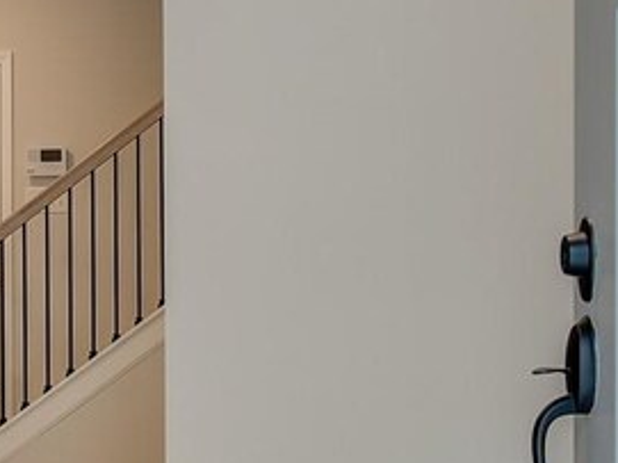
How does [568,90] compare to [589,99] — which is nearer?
[589,99]

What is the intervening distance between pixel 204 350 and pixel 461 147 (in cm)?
76

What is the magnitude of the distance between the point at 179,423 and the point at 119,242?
11.0 feet

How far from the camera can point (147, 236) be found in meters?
6.24

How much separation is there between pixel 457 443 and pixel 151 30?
3883 mm

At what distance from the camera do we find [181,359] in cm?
299

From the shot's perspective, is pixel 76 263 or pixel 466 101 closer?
pixel 466 101

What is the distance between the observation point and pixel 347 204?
9.79ft

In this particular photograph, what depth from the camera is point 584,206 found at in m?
1.14

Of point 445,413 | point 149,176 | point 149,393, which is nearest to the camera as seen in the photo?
point 445,413

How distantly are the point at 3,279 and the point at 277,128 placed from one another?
3.47 m

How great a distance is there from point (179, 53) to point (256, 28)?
191mm

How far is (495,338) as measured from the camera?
2950 millimetres

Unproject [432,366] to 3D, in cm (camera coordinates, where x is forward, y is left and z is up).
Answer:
(296, -28, -31)

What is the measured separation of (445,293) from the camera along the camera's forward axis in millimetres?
2961

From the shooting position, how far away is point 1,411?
5876 millimetres

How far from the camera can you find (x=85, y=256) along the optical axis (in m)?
6.28

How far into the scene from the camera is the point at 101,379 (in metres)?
5.30

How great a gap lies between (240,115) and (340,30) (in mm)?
304

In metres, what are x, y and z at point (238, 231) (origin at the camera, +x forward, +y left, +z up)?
(2.99, 0.17, 0.00)

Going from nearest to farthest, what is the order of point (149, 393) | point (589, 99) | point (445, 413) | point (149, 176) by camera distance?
point (589, 99), point (445, 413), point (149, 393), point (149, 176)

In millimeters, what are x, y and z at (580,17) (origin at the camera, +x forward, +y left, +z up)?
(1187, -247, 195)

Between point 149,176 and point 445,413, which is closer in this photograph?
point 445,413
